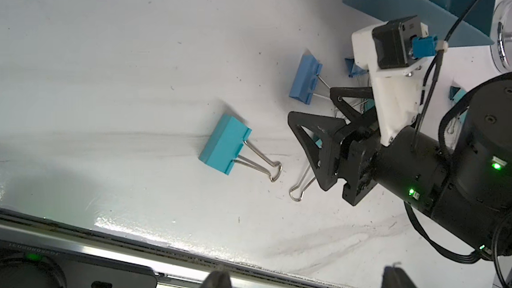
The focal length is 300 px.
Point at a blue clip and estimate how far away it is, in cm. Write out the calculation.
Location: (303, 88)
Edge pixels: (299, 99), (314, 57)
Size in the image = √((314 - 299)² + (99 - 57)²) = 45 px
Physical size ≈ 5.3 cm
Distance = focal length · physical size / size in the image = 300 · 5.3 / 45 = 35.3 cm
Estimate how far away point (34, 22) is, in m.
0.23
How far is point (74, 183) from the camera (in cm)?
25.4
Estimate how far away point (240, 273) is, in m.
0.35
